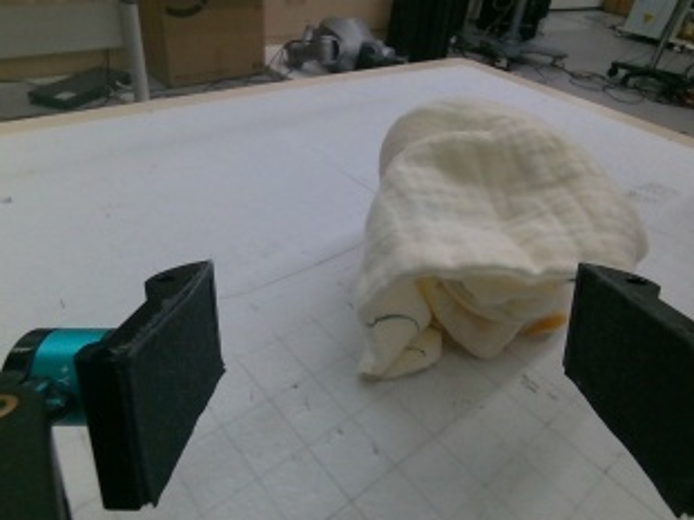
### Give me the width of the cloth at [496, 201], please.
A gripper closing on the cloth at [496, 201] needs an opening of about 8.9 centimeters.

